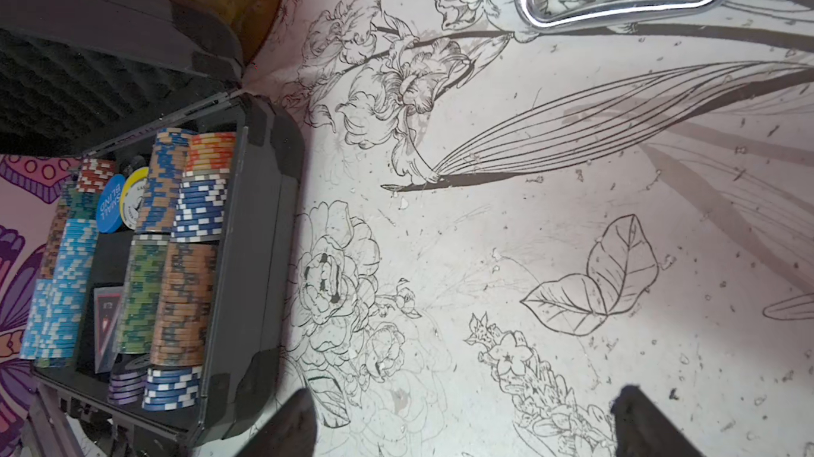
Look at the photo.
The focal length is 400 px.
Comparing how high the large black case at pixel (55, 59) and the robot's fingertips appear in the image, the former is higher.
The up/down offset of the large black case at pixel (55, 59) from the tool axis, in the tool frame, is 4.0 cm up.
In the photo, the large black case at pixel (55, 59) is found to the left of the gripper.
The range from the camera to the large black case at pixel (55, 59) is 26.0 cm.
